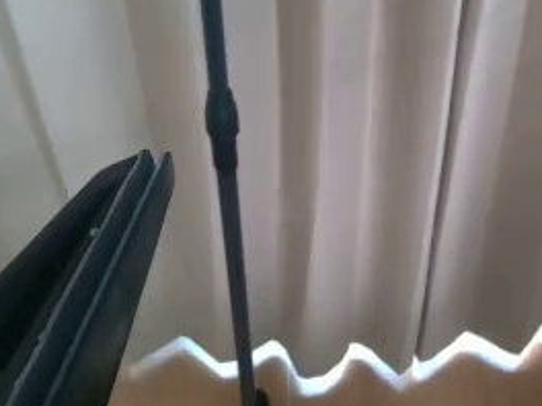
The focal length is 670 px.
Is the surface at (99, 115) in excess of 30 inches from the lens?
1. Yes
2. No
1
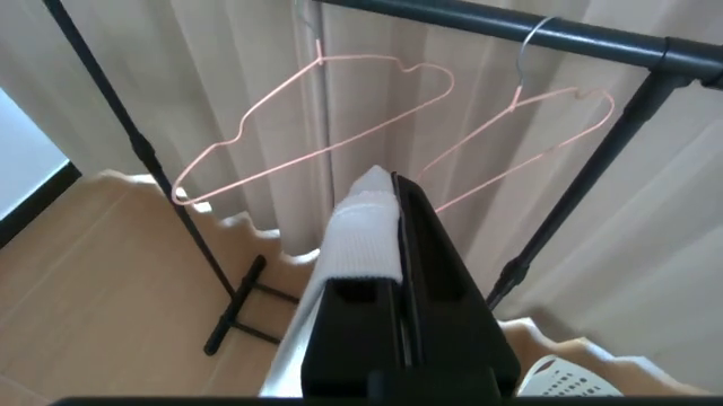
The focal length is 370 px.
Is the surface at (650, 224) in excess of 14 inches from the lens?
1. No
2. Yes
2
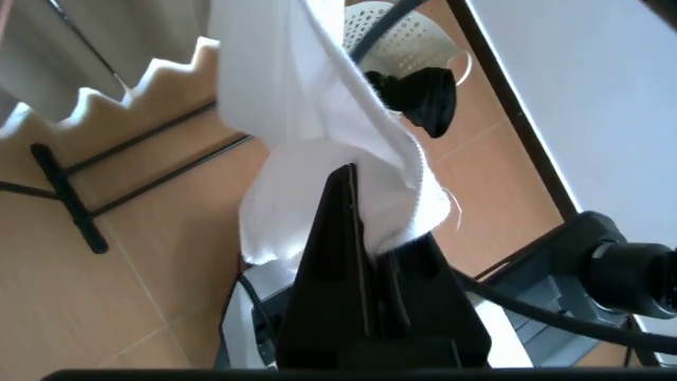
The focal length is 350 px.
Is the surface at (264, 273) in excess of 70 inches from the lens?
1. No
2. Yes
1
